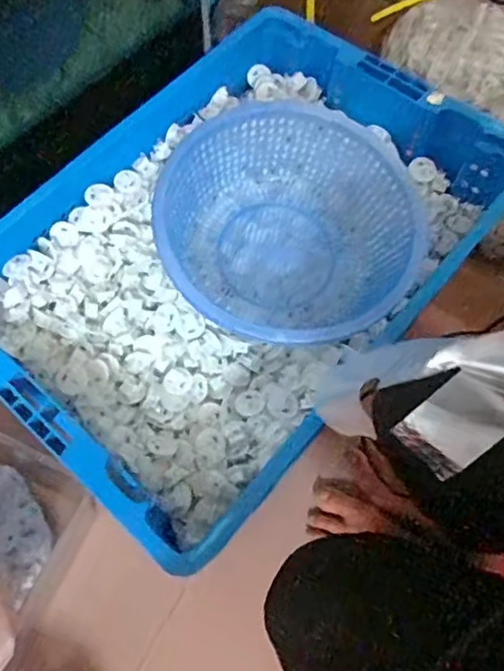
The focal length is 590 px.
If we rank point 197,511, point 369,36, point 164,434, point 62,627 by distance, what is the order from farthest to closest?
point 369,36
point 62,627
point 164,434
point 197,511

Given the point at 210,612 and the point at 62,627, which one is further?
the point at 210,612

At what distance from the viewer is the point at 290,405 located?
655 millimetres

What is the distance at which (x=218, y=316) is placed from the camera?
0.574m

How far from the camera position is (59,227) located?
66.5cm

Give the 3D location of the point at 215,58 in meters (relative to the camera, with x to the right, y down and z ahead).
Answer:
(-0.049, -0.369, 0.764)

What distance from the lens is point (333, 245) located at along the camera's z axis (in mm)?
724

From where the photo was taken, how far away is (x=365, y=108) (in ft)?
2.435

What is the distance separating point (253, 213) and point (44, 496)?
0.465 m

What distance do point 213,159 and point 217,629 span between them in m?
0.594

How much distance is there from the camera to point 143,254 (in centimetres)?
68.7

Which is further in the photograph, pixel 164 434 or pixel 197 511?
pixel 164 434

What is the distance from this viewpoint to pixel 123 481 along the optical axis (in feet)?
1.684

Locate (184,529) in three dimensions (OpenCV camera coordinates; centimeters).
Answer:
(-6.7, 18.6, 58.0)

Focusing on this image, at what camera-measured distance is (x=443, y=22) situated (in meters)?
0.932

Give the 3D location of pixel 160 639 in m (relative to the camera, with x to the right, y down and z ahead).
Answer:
(-0.116, 0.380, 0.759)

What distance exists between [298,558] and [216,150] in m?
0.442

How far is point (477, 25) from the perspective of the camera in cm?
93.9

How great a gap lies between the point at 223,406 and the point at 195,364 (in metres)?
0.059

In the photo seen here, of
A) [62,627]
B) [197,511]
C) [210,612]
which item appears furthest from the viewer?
[210,612]

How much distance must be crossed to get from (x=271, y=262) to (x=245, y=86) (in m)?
0.263

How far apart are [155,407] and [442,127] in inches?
18.55

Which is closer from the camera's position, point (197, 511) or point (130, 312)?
point (197, 511)
